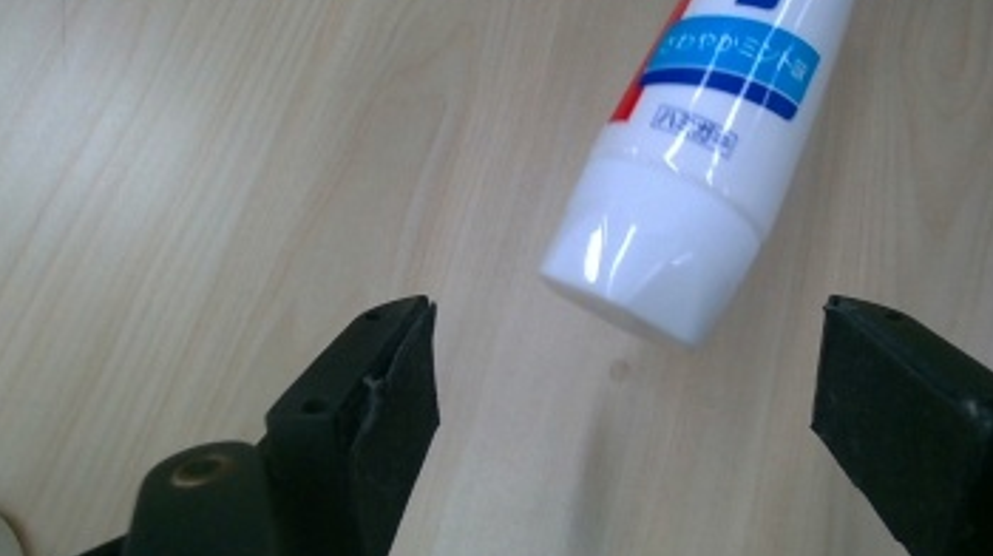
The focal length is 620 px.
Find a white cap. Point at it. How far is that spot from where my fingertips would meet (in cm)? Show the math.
Where the fingertips would meet: pixel (620, 339), depth ≈ 11.4 cm
White cap: pixel (656, 256), depth ≈ 10.7 cm
Ahead = object depth - fingertip depth = 10.7 - 11.4 = -0.7 cm
Right of the fingertips ≈ 0.6 cm
Down from the fingertips ≈ -1.5 cm
Total distance = √(ahead² + right² + down²) = √((-0.7)² + 0.6² + (-1.5)²) = 1.8 cm
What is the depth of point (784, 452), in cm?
17.0
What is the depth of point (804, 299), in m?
0.181
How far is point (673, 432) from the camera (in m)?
0.176
